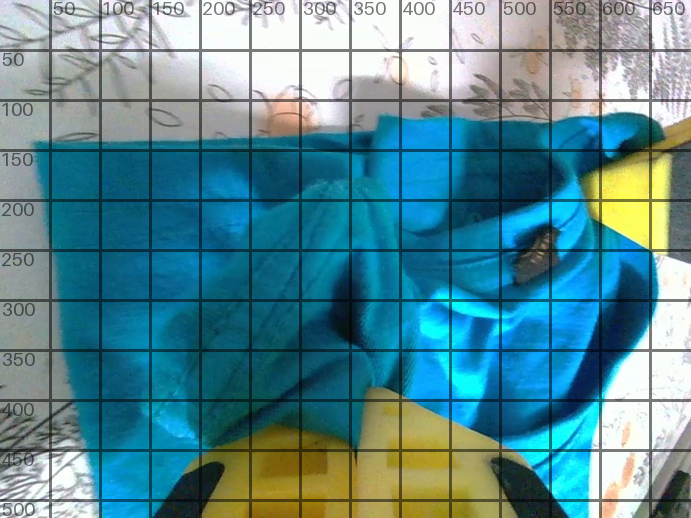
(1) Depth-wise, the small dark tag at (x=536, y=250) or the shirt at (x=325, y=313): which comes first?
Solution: Looking at the small dark tag at (x=536, y=250) and the shirt at (x=325, y=313), the camera sits closer to the shirt.
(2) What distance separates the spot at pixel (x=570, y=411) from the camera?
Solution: The spot at pixel (x=570, y=411) lies at roughly 158 mm from the camera.
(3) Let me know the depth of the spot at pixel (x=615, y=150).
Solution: The spot at pixel (x=615, y=150) sits 155 mm from the camera.
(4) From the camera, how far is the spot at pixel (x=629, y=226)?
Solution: The depth of the spot at pixel (x=629, y=226) is 148 mm.
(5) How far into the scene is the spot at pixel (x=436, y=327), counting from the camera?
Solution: The estimated depth of the spot at pixel (x=436, y=327) from the camera is 128 mm.
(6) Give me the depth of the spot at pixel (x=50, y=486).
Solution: The camera sees the spot at pixel (x=50, y=486) at a depth of 90 mm.
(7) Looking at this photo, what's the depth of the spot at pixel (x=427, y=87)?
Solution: The range from the camera to the spot at pixel (x=427, y=87) is 151 mm.
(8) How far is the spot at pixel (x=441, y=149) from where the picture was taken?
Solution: The photo places the spot at pixel (x=441, y=149) at a depth of 136 mm.
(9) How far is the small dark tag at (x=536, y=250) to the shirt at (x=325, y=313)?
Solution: The shirt at (x=325, y=313) lies at a distance from the small dark tag at (x=536, y=250) of about 82 mm.
